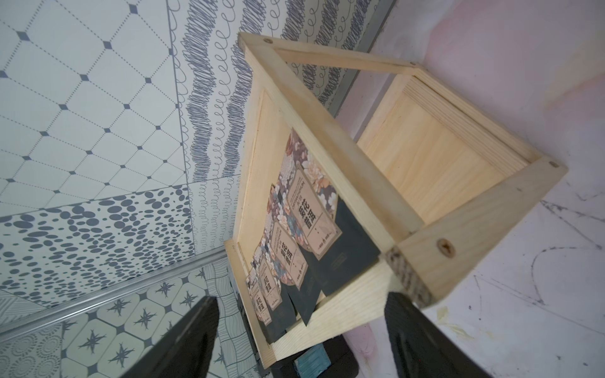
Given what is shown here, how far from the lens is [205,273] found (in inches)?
27.91

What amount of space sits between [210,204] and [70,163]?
258 mm

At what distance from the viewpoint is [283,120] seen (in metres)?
0.155

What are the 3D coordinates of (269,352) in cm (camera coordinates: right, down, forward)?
(-4.0, 21.0, 28.4)

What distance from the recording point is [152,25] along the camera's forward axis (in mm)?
214

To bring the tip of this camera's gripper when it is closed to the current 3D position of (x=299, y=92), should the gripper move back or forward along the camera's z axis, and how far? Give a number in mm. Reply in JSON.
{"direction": "forward", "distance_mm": 24}

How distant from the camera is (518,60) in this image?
7.63 inches

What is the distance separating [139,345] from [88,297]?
18.1 centimetres

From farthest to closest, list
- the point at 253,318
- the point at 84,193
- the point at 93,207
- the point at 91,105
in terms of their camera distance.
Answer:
the point at 93,207, the point at 84,193, the point at 253,318, the point at 91,105

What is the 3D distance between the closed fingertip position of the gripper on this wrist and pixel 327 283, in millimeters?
52

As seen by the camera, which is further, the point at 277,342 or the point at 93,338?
the point at 93,338

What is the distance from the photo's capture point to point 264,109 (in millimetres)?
176

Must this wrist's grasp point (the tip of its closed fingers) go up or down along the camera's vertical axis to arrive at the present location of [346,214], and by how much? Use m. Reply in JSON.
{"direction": "up", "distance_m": 0.036}

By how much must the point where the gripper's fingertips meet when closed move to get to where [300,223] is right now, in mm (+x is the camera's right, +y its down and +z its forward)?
(0, -23, 63)

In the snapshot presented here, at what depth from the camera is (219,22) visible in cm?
23.7

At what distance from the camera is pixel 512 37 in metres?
0.194

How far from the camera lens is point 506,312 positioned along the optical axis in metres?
0.239

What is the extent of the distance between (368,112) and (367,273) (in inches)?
11.32

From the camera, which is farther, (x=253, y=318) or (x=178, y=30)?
(x=253, y=318)

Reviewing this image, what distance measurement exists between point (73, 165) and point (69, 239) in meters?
0.194

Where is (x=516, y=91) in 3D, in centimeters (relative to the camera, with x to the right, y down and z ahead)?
(20.3, -8.1, 19.8)

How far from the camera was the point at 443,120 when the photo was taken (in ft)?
0.772

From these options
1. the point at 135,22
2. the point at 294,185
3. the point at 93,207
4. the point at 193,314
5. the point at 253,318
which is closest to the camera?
the point at 193,314

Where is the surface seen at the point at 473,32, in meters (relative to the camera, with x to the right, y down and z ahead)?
(0.179, -0.145, 0.217)

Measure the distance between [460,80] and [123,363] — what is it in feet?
2.848

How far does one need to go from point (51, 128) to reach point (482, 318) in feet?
1.816

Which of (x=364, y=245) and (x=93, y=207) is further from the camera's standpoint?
(x=93, y=207)
